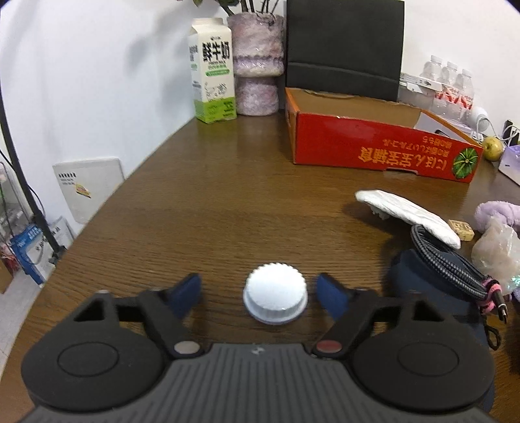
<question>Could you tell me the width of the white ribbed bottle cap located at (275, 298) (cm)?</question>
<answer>4.1</answer>
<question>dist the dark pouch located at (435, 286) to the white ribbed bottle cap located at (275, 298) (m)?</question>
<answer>0.109</answer>
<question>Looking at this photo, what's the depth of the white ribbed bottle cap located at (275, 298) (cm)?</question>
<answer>14.0</answer>
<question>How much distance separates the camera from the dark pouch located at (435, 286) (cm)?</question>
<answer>12.4</answer>
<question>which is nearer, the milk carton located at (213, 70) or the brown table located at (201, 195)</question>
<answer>brown table</answer>
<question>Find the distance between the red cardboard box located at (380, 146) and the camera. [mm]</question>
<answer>280</answer>
